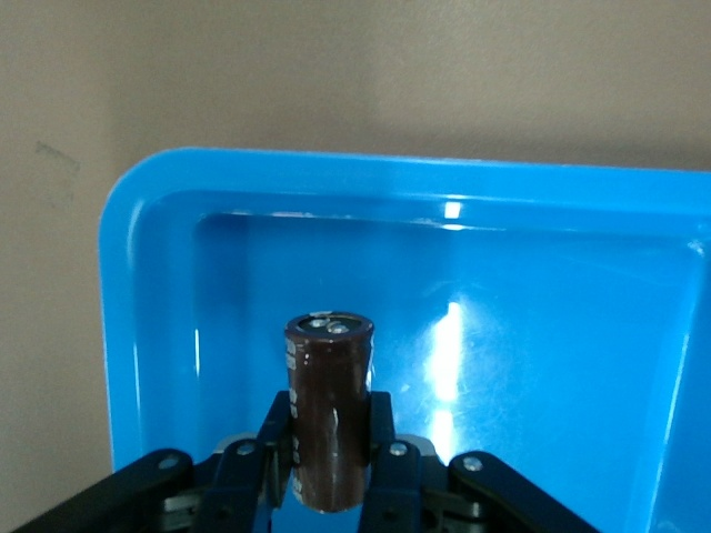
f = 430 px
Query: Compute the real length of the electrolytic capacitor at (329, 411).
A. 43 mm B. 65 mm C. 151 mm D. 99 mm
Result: B
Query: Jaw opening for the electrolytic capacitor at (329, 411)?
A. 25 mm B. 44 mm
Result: A
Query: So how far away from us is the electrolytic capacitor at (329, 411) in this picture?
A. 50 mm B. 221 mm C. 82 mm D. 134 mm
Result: D
